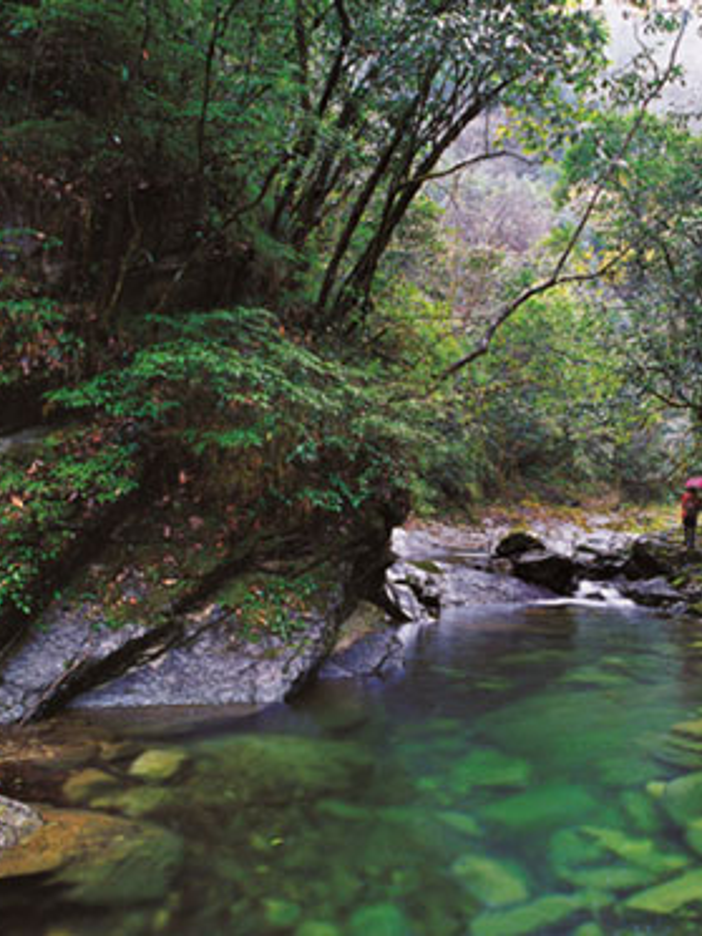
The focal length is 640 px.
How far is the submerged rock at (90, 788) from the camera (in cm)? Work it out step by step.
Endpoints: (64, 800), (114, 775)
Actual span ≈ 30.4 cm
Apparent span = √((114 - 64)² + (800 - 775)²) = 56 px
Depth = focal length × actual span / apparent span = 640 × 30.4 / 56 = 347.4 cm
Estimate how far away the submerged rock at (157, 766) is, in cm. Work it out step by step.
Endpoints: (128, 766), (185, 763)
Actual span ≈ 34.8 cm
Apparent span = √((185 - 128)² + (766 - 763)²) = 57 px
Depth = focal length × actual span / apparent span = 640 × 34.8 / 57 = 390.7 cm
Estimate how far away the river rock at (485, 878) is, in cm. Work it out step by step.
Endpoints: (466, 854), (515, 903)
Actual span ≈ 31.9 cm
Apparent span = √((515 - 466)² + (903 - 854)²) = 69 px
Depth = focal length × actual span / apparent span = 640 × 31.9 / 69 = 295.9 cm
